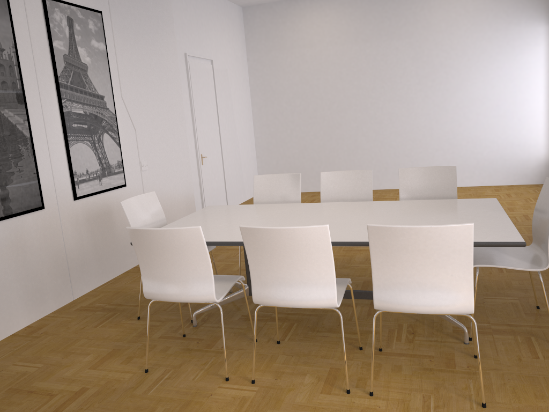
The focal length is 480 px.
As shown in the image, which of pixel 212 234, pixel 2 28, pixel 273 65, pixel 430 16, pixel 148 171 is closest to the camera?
pixel 212 234

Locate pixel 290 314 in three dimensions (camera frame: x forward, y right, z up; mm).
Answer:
(3578, 119, -888)

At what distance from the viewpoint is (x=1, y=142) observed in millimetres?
3604

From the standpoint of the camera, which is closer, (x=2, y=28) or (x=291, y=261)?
(x=291, y=261)

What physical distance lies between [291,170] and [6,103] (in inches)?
233

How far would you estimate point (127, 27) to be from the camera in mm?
5172

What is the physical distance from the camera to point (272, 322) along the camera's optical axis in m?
3.46

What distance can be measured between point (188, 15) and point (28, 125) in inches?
145

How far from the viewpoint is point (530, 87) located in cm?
758

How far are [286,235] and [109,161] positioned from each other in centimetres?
301

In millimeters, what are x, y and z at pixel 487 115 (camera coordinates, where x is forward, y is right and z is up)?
(7851, 3511, 1336)

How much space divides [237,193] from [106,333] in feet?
16.2

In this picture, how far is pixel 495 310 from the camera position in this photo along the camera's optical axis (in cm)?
333

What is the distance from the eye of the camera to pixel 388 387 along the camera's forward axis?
254 centimetres

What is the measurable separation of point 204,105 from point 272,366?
5.04 meters

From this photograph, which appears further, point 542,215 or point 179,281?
point 542,215

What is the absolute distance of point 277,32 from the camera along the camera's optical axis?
28.5ft

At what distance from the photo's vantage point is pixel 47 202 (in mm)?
4041

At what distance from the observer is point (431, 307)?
2.29 metres

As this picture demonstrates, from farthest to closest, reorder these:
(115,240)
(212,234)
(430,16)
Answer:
(430,16) > (115,240) > (212,234)

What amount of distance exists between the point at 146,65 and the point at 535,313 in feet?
15.1

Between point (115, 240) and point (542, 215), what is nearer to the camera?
point (542, 215)

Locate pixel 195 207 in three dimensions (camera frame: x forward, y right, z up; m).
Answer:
(6.87, -1.13, -0.17)
